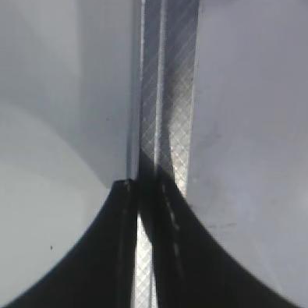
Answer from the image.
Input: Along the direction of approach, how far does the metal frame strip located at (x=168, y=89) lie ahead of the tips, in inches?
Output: 0.6
